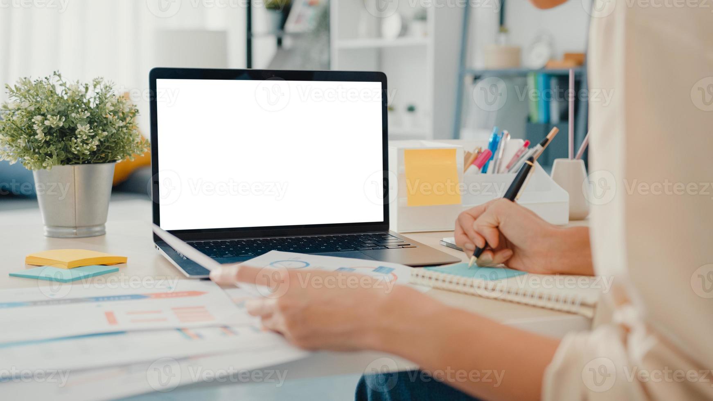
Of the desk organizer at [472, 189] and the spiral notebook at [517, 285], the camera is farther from the desk organizer.
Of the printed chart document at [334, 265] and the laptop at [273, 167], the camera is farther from the laptop.
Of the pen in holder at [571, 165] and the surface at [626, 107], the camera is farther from the pen in holder at [571, 165].
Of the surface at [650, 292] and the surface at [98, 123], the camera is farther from the surface at [98, 123].
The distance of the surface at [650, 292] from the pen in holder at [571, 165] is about 0.7m.
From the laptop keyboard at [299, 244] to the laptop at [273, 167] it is 0.1m.
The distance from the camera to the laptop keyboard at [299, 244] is 1.2m.
